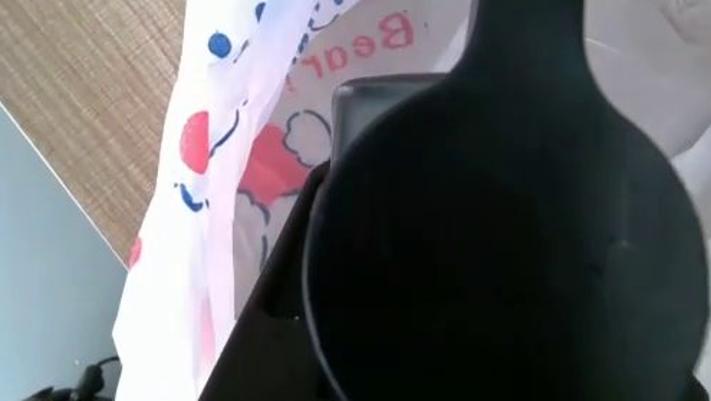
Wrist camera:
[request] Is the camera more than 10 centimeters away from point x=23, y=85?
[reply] yes
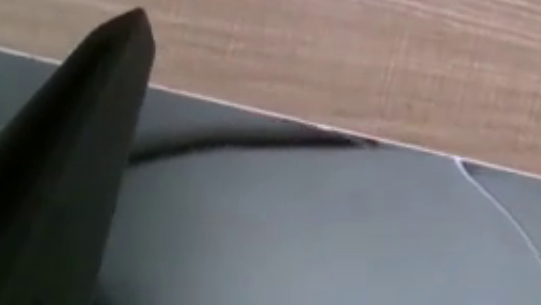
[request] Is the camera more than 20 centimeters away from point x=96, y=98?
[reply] no
